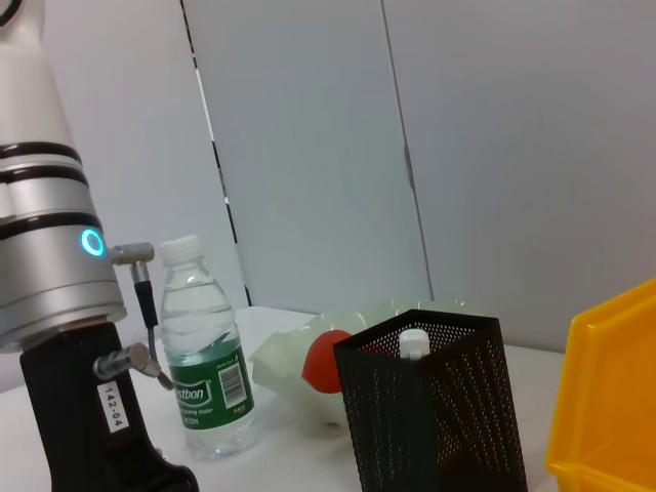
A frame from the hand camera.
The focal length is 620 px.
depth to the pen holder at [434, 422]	32.8 cm
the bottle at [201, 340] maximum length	17.7 cm
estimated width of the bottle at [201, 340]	5.8 cm
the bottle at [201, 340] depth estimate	48.5 cm
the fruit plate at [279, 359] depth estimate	58.4 cm
